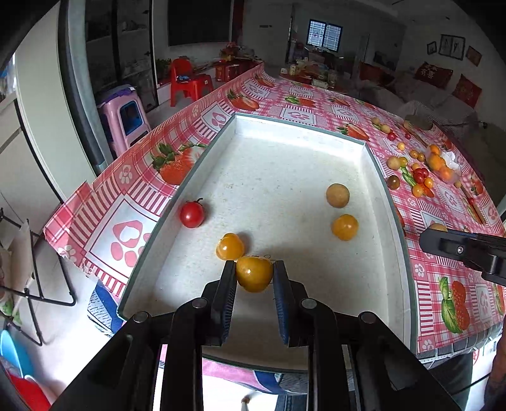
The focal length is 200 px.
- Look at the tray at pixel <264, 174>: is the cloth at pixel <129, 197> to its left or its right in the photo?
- Left
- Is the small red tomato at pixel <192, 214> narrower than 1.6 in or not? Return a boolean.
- True
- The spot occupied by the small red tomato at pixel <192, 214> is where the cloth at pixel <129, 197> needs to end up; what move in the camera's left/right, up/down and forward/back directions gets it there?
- Right: 2.7 in, down: 0.7 in and back: 0.0 in
